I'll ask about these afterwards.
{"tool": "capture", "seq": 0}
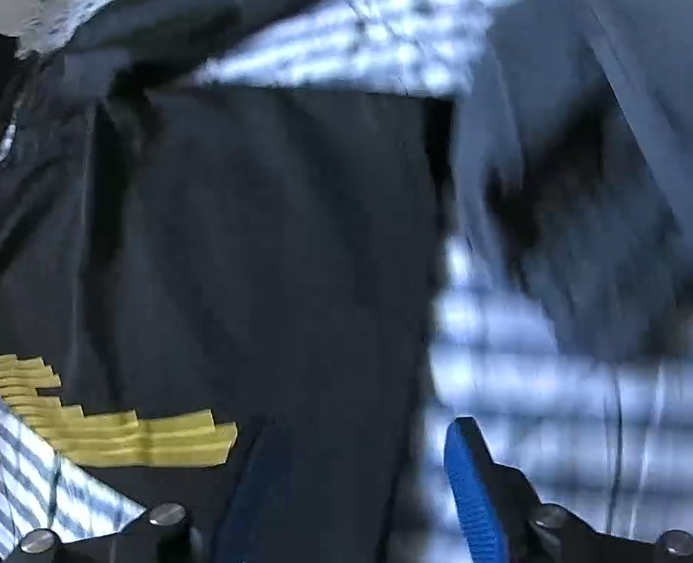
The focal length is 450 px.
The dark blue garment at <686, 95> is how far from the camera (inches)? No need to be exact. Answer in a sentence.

Along the camera's viewing axis, the dark blue garment at <686, 95> is 4 in out.

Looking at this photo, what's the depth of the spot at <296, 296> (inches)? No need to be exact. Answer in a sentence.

The spot at <296, 296> appears at a camera distance of 7 in.

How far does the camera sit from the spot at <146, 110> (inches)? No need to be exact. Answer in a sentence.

The camera is separated from the spot at <146, 110> by 11 in.

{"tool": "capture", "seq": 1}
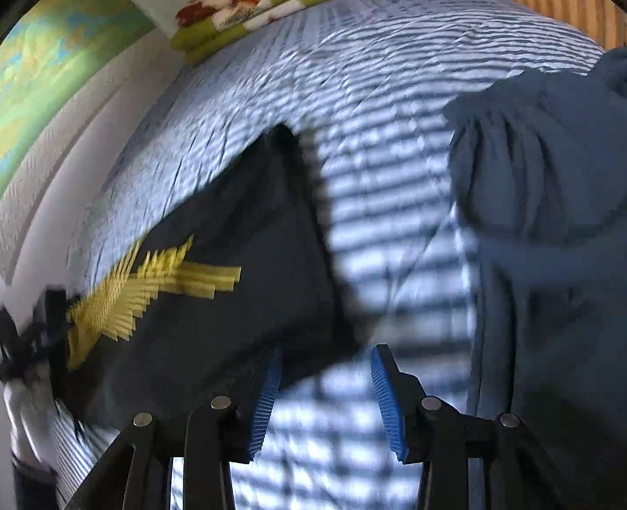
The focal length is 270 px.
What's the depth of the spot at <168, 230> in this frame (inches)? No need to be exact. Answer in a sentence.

Seen from the camera, the spot at <168, 230> lies at a depth of 10 in.

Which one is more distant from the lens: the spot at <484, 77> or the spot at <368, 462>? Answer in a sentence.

Comparing the spot at <368, 462> and the spot at <484, 77>, the more distant object is the spot at <484, 77>.

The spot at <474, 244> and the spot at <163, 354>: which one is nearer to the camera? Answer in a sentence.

The nearer to the camera, of the spot at <474, 244> and the spot at <163, 354>, is the spot at <474, 244>.

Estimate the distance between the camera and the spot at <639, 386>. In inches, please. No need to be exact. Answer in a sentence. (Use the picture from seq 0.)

The scene depth at the spot at <639, 386> is 5 in.

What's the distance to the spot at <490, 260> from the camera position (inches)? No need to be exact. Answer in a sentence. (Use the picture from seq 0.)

The camera is separated from the spot at <490, 260> by 6 in.

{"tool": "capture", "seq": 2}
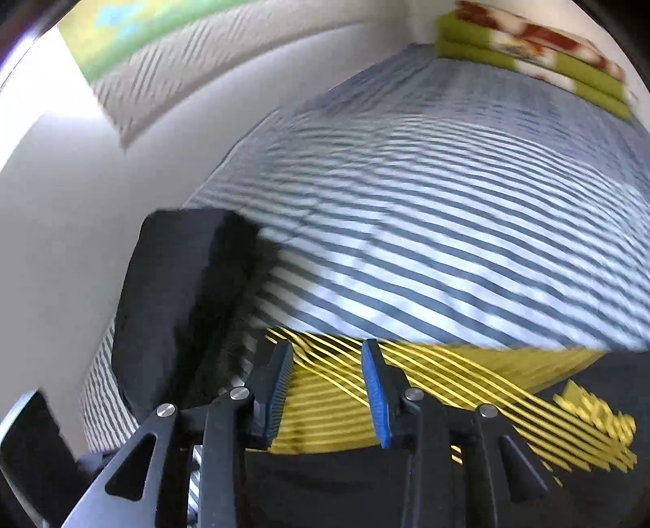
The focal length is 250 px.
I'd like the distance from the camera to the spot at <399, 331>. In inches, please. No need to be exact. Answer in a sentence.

From where the picture was taken, the spot at <399, 331> is about 8 in away.

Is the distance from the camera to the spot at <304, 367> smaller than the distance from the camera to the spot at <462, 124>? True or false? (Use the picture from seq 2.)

true

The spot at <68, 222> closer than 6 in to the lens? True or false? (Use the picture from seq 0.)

false

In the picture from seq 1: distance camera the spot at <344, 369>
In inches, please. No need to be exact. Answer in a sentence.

The photo places the spot at <344, 369> at a depth of 5 in.

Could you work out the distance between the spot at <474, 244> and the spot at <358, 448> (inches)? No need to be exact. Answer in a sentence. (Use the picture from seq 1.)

The vector from the spot at <474, 244> to the spot at <358, 448> has a length of 5 in.

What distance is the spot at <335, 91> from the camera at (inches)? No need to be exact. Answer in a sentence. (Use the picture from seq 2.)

Relative to the camera, the spot at <335, 91> sits at a depth of 23 in.

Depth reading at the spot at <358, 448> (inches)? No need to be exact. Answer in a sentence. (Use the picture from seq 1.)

Measured from the camera, the spot at <358, 448> is 5 in away.

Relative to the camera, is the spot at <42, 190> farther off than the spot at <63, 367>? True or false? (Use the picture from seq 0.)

true

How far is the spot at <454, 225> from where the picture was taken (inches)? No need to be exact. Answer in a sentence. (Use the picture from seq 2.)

The distance from the camera to the spot at <454, 225> is 10 in.

